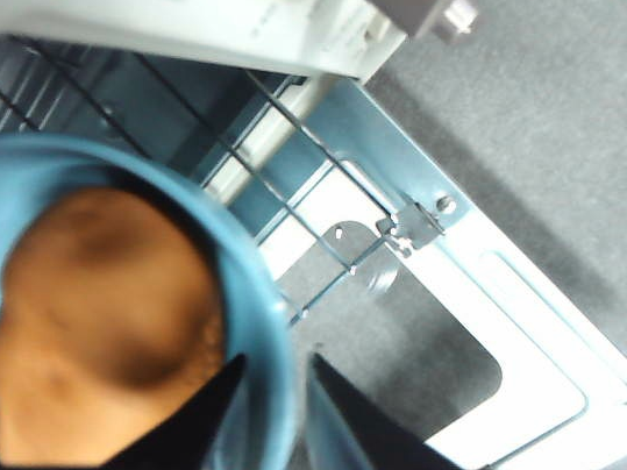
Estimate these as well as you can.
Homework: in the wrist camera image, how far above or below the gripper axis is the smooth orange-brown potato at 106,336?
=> Go 0.4 inches up.
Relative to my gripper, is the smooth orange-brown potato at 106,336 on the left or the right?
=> Left.
